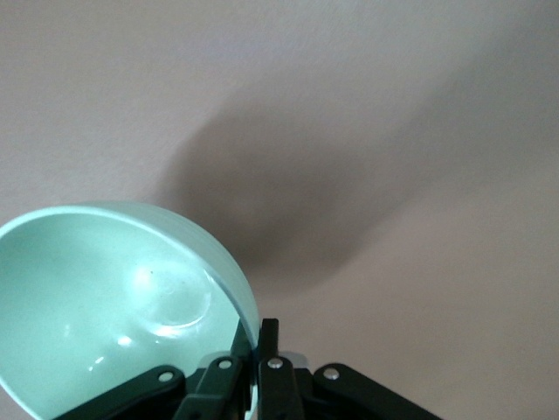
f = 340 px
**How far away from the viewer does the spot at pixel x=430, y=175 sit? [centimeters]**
22.4 cm

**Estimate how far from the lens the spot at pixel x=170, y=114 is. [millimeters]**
216 mm

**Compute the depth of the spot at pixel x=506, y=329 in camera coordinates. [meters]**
0.265 m

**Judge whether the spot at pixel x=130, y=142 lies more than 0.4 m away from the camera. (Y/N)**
N

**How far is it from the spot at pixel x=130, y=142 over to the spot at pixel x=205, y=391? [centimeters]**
17.6 cm

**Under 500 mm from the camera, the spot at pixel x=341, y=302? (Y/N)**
Y

